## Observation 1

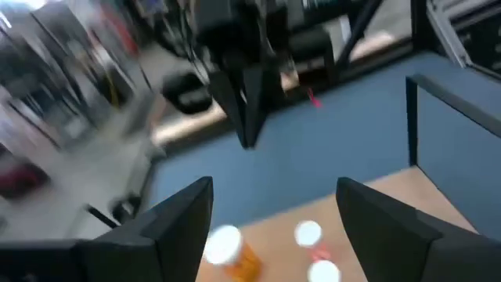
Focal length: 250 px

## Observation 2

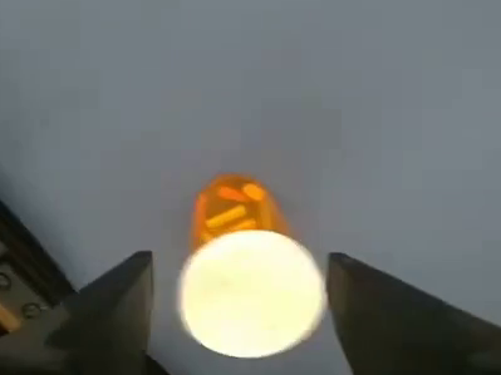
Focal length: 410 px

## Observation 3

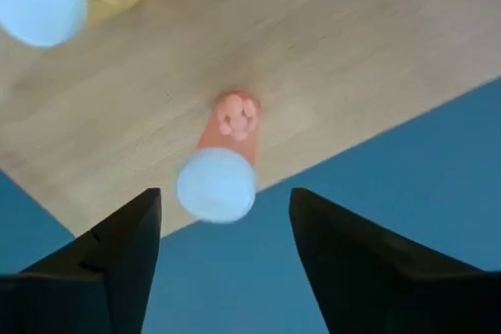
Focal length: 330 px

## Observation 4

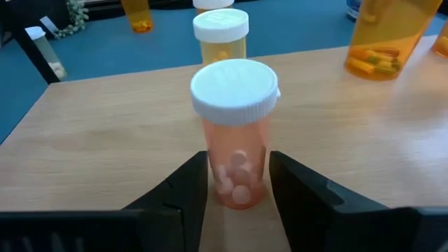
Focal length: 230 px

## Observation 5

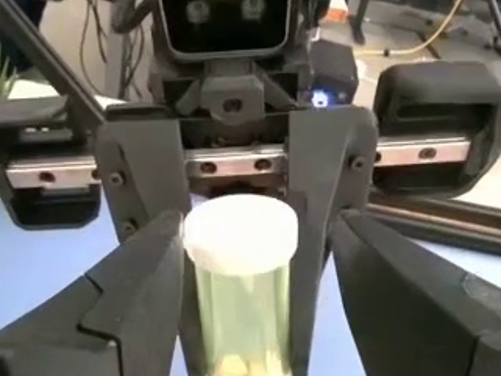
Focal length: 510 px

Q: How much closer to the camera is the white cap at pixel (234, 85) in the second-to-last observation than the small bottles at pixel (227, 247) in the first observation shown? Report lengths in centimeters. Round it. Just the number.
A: 21
